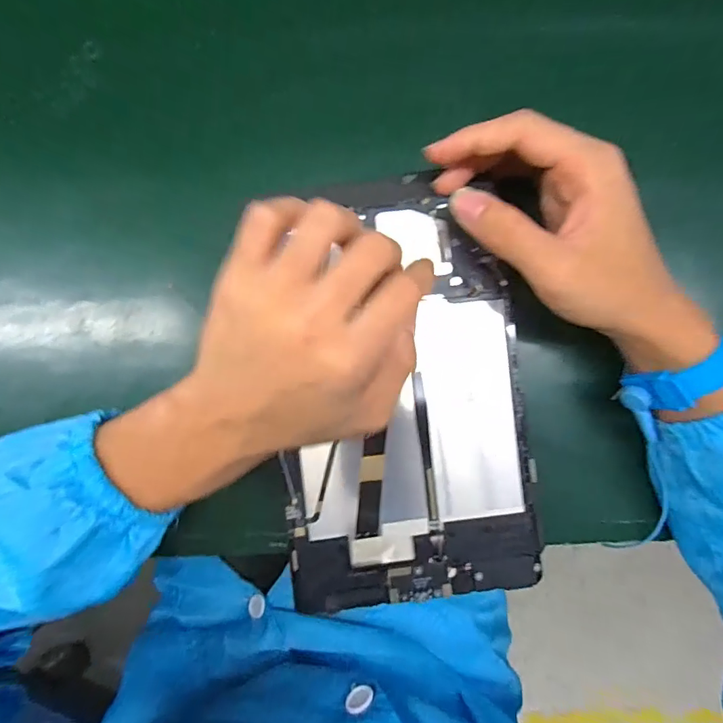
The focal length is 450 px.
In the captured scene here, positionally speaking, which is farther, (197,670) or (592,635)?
(592,635)

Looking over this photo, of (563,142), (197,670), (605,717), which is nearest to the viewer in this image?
(563,142)

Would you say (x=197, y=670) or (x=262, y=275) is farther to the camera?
(x=197, y=670)

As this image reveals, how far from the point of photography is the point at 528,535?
0.892 feet

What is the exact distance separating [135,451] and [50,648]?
1038 millimetres

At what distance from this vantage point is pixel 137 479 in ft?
0.729

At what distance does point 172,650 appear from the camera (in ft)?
1.421

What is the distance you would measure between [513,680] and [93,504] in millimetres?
443

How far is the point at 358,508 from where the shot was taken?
10.63 inches

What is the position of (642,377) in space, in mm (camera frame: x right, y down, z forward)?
(164, 9, 262)

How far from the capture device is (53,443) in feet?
0.745

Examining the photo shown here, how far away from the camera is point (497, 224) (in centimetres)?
23.4

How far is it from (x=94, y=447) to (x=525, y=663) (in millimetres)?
1230

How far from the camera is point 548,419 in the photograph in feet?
0.933

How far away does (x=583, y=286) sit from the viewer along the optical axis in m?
0.228

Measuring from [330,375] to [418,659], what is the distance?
324 millimetres

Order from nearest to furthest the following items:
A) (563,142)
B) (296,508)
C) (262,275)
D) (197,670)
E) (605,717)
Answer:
(262,275)
(563,142)
(296,508)
(197,670)
(605,717)

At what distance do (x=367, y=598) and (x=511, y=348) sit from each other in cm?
17.5

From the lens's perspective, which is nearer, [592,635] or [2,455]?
[2,455]

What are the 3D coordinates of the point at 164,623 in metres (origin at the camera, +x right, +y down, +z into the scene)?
(-0.204, 0.273, 0.465)

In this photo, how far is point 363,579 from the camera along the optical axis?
0.269 meters

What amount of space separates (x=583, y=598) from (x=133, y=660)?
1020 mm

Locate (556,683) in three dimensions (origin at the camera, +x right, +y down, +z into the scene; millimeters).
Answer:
(464, 765, 1063)
